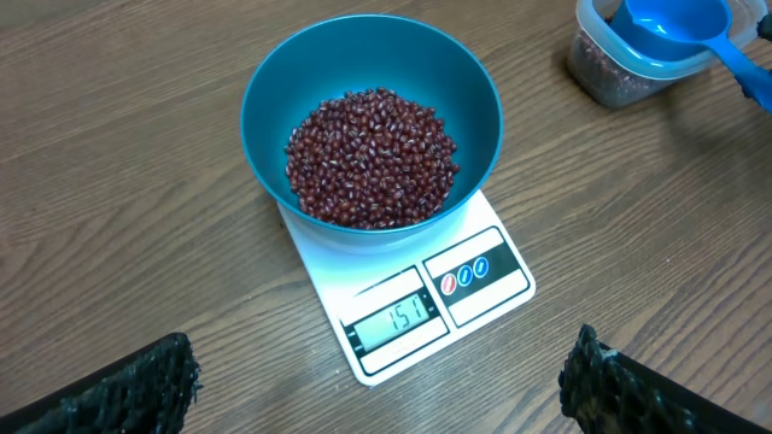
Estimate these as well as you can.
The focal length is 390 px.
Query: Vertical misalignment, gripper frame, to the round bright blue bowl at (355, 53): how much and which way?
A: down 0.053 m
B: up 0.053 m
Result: B
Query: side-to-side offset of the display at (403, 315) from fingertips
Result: right 0.012 m
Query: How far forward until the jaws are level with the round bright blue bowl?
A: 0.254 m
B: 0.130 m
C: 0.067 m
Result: A
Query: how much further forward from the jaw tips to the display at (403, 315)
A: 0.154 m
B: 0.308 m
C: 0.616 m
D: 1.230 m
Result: A
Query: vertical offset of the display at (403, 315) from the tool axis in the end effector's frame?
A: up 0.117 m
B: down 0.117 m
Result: B
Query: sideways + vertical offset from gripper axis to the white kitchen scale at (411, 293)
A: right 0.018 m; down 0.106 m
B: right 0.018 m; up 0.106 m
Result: A
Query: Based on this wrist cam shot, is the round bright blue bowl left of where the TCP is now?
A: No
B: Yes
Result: B
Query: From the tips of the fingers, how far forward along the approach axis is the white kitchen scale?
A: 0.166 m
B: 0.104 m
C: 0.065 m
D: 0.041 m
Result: A
